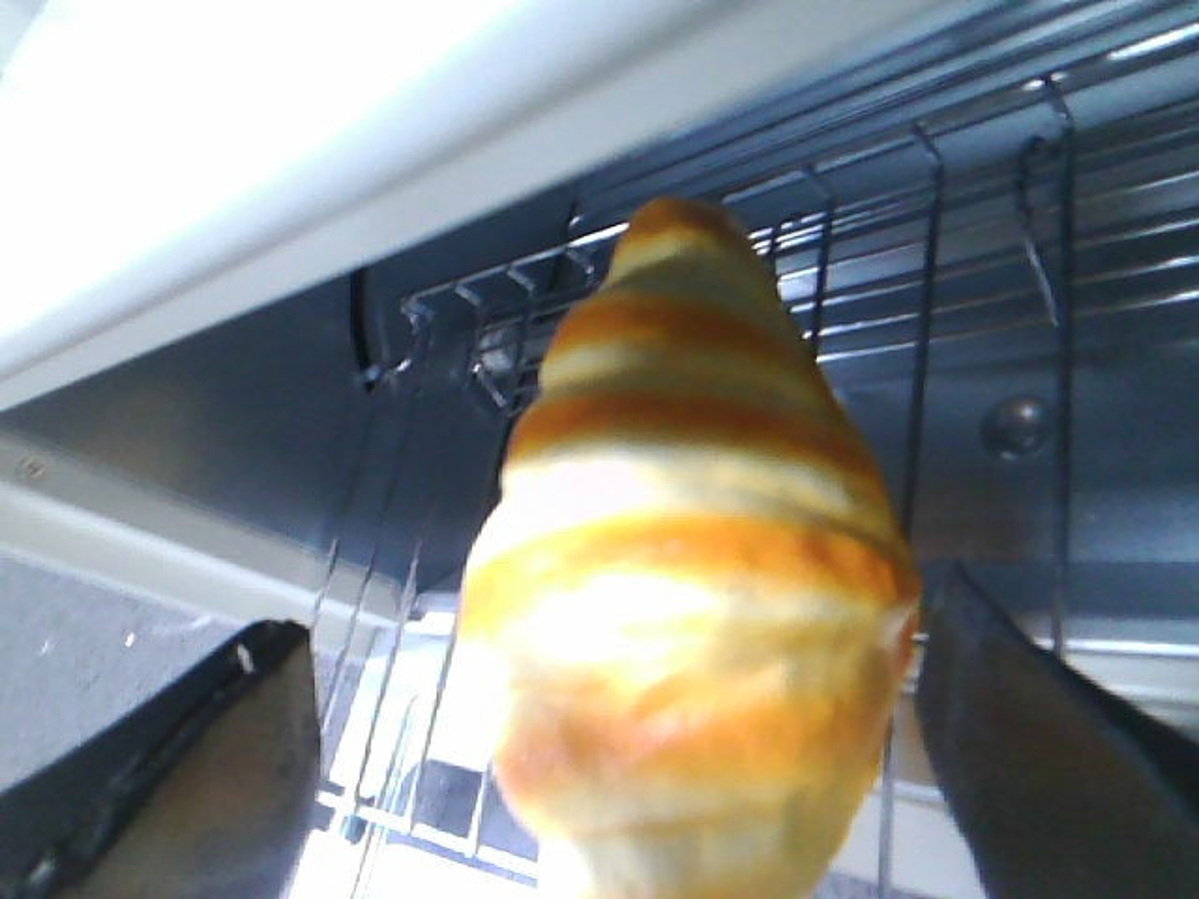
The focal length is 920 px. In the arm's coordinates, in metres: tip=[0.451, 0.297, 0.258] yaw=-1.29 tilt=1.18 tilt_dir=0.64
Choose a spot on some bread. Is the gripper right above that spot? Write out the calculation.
Bread: at (694, 581)
Spot straight below the gripper: (673, 707)
Offset right in the picture ~ 0.010 m
Offset up in the picture ~ 0.013 m
Picture right, in the arm's axes = (cos(yaw), sin(yaw)) = (cos(-1.29), sin(-1.29)) = (0.277, -0.961)
Picture up, in the arm's axes = (-sin(yaw), cos(yaw)) = (0.961, 0.277)
Move = offset right * picture right + offset up * picture up = 0.010 * (0.277, -0.961) + 0.013 * (0.961, 0.277) = (0.015, -0.006) m
Target = tip + move = (0.451, 0.297) + (0.015, -0.006) = (0.466, 0.291) m
Length of the move = sqrt(0.015**2 + (-0.006)**2) = 0.016 m
Lined up (within 0.02 m)? 0.016 < 0.02, so yes
